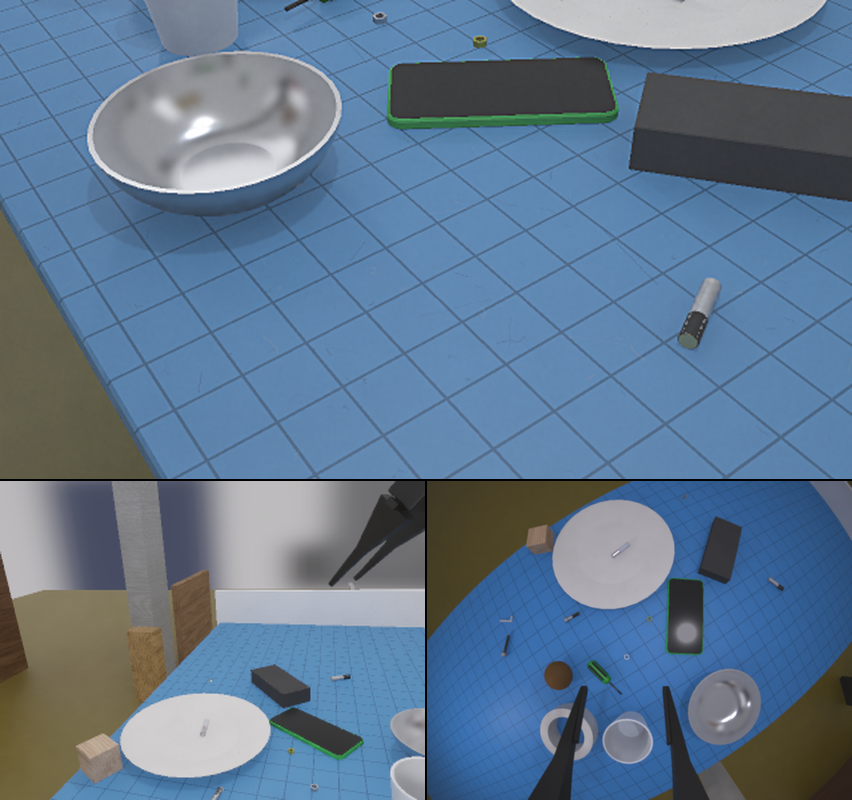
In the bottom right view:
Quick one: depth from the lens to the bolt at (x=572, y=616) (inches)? About 16.8 inches from the camera.
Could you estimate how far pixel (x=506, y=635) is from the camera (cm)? Roughly 43.9 centimeters.
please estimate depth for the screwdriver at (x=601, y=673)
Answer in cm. Approximately 41.0 centimeters.
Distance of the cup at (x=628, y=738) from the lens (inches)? I'd say 16.1 inches.
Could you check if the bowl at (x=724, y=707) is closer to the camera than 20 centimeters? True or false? False
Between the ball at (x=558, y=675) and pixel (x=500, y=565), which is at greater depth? That would be pixel (x=500, y=565).
